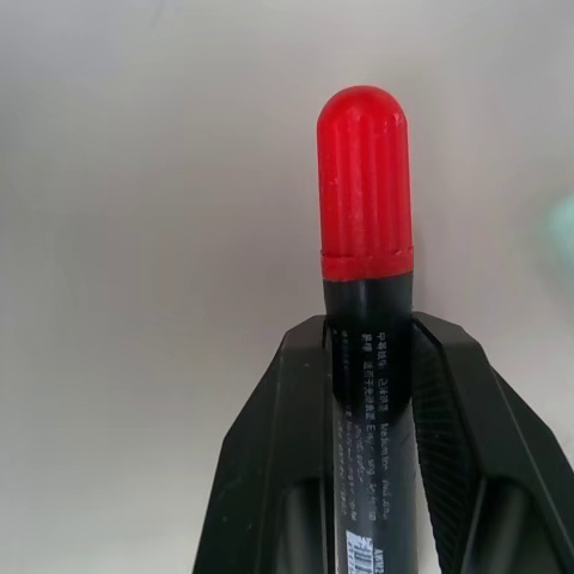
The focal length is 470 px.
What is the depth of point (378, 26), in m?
0.110
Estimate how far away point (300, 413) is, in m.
0.065
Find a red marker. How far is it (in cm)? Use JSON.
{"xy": [367, 251], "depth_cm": 8.3}
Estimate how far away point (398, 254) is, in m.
0.084
